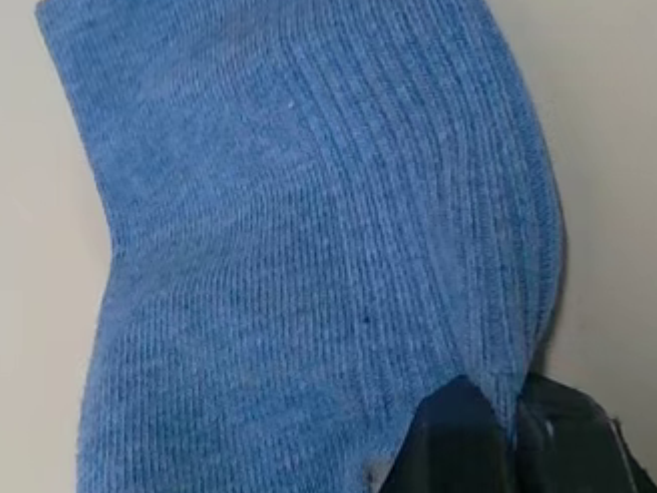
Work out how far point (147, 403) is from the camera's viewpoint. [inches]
4.3 in
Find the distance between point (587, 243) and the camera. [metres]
0.095 m
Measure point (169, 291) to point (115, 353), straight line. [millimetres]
12 mm
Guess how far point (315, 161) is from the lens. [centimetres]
11.4 cm
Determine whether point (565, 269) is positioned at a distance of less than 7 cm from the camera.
No
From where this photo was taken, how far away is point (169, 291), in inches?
4.8 in
